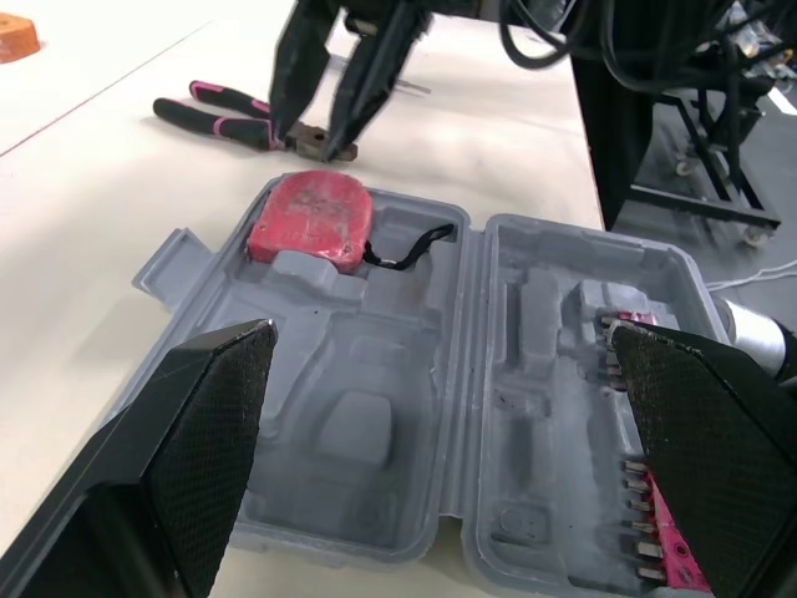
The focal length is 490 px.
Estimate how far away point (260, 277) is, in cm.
24.3
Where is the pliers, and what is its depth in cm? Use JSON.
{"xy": [252, 131], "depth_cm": 33.3}
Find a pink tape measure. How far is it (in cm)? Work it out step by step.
Pixel: (311, 214)
Opposite edges: (261, 212), (370, 225)
Size in pixels = sqrt((370 - 261)**2 + (225 - 212)**2) = 110 px
Physical size ~ 5.7 cm
Depth = focal length * physical size / size in pixels = 490 * 5.7 / 110 = 25.4 cm
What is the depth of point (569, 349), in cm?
23.5
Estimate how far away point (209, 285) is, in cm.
22.3
